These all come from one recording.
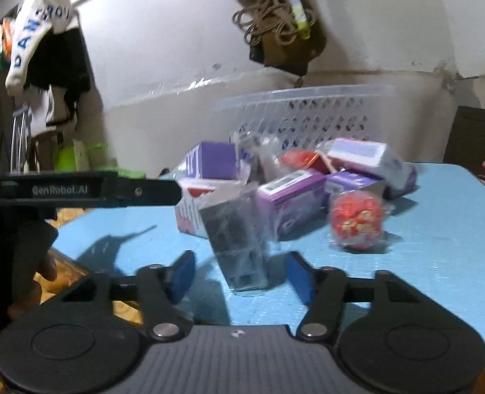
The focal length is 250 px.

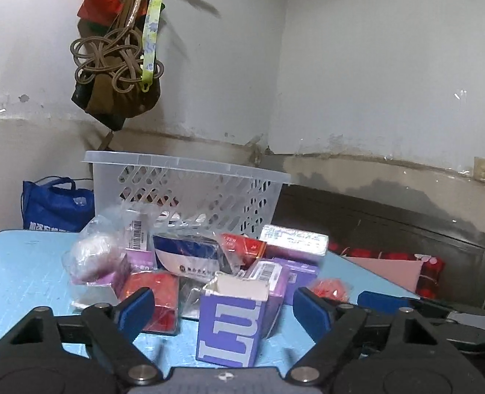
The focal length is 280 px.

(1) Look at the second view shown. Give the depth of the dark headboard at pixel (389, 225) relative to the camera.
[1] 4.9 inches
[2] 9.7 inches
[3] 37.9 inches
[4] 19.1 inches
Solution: [3] 37.9 inches
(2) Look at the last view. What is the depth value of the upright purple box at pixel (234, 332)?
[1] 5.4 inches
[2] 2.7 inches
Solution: [1] 5.4 inches
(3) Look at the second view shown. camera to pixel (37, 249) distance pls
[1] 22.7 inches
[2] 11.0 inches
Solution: [2] 11.0 inches
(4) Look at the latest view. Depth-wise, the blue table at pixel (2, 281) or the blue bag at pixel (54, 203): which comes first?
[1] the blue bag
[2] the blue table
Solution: [2] the blue table
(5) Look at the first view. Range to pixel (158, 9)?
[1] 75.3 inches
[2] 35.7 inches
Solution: [2] 35.7 inches
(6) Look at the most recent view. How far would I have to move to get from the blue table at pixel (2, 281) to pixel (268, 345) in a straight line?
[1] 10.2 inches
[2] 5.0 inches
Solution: [1] 10.2 inches
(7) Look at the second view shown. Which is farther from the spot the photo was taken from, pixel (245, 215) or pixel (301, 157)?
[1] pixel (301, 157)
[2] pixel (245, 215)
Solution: [1] pixel (301, 157)
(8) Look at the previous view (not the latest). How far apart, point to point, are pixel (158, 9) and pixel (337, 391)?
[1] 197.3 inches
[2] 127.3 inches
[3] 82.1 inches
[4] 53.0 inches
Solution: [4] 53.0 inches
